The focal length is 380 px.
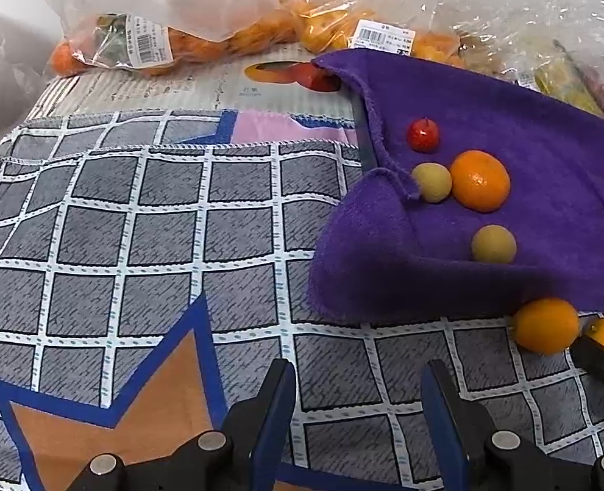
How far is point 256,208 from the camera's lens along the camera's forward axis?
0.209 meters

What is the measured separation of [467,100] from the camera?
288 millimetres

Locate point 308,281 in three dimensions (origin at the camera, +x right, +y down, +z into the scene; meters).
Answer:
(0.003, 0.016, 0.170)

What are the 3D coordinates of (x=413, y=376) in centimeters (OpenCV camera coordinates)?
(5.2, 6.2, 16.6)

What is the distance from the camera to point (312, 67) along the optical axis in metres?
0.311

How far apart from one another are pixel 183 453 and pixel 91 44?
0.308 meters

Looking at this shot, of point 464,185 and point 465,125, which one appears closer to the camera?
point 464,185

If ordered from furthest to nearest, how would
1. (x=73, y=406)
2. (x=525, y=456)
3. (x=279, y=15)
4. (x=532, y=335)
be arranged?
(x=279, y=15)
(x=532, y=335)
(x=73, y=406)
(x=525, y=456)

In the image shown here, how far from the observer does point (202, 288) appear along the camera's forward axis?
0.587 ft

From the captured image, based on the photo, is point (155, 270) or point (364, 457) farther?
point (155, 270)

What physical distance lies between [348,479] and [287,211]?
5.43 inches

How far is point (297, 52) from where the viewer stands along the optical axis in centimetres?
33.4

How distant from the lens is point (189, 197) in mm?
210

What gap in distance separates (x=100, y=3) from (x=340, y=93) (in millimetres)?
201

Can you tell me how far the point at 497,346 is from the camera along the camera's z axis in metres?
0.178

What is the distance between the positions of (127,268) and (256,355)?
0.083 metres

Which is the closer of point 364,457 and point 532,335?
point 364,457

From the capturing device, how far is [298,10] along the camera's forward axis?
12.85 inches

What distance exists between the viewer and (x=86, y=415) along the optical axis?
13.6 centimetres

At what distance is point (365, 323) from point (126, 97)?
0.253 metres

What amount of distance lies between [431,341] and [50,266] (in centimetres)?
20.5

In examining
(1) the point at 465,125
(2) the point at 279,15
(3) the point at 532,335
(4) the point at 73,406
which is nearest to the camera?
(4) the point at 73,406

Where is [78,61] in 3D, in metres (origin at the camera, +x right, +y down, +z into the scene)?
(-0.209, -0.168, 0.267)
